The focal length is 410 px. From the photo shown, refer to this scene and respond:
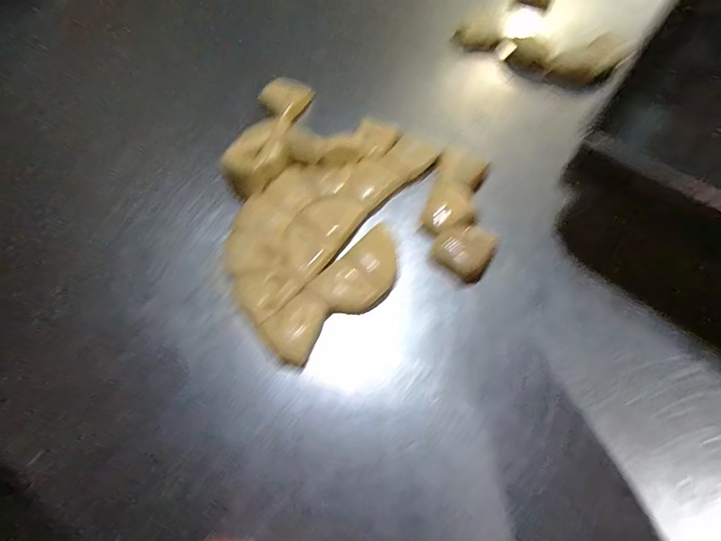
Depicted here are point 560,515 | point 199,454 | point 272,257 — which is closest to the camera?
point 560,515

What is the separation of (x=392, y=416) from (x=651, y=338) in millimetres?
248

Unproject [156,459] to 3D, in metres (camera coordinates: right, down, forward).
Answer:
(-0.172, 0.159, 0.346)

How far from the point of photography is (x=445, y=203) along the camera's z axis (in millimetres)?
432

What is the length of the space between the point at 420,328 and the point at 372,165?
0.632ft

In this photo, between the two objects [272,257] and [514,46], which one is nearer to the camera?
[272,257]

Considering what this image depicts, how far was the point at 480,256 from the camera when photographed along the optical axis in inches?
15.77

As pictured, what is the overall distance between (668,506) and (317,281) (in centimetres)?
33.6

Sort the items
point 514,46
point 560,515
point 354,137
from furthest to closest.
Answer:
point 514,46 → point 354,137 → point 560,515

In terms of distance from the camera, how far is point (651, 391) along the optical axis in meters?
0.351

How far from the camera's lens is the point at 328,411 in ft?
1.168

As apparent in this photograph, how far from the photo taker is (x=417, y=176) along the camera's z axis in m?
0.451

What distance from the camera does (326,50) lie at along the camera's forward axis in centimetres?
101.5

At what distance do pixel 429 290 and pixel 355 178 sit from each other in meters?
0.151

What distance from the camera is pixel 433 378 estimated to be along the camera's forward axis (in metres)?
0.362

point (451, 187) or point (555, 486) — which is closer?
point (555, 486)

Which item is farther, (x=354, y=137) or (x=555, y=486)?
(x=354, y=137)

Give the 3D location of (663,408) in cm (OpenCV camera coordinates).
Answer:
(25.5, 11.6, 34.5)

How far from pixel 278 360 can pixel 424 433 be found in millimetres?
143

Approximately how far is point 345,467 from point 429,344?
5.02 inches

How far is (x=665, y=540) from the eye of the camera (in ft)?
0.999

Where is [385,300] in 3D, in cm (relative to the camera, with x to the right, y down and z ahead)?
(2.4, 2.9, 39.6)

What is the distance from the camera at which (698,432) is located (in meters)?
0.334
